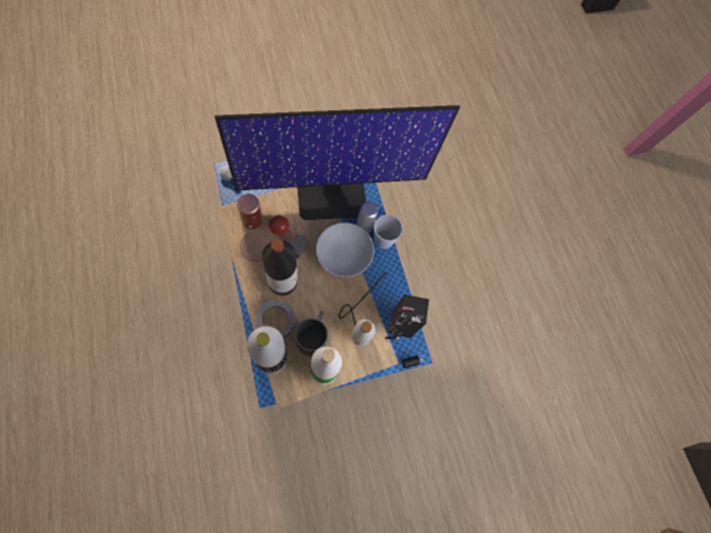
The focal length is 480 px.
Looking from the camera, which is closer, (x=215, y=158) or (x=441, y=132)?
(x=441, y=132)

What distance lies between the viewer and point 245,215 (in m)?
1.405

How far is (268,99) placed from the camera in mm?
2386

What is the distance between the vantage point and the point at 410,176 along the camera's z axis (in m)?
1.503

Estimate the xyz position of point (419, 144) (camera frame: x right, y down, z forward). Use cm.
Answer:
(17.7, -33.9, 133.1)

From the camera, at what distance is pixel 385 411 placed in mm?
1961

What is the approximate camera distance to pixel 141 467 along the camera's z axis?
71.31 inches

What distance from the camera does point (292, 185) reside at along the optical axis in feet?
4.818

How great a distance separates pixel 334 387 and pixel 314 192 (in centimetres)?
61.3

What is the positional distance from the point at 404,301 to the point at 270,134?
54.6 centimetres

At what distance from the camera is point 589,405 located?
2048mm

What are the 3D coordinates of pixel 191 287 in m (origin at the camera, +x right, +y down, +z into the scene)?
(-0.699, 0.090, 2.043)

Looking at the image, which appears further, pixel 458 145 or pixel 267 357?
pixel 458 145

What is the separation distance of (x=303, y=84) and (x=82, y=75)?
3.605ft

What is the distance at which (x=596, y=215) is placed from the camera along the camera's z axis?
92.43 inches

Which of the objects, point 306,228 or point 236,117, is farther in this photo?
point 306,228

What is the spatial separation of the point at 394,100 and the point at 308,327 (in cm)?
150.0
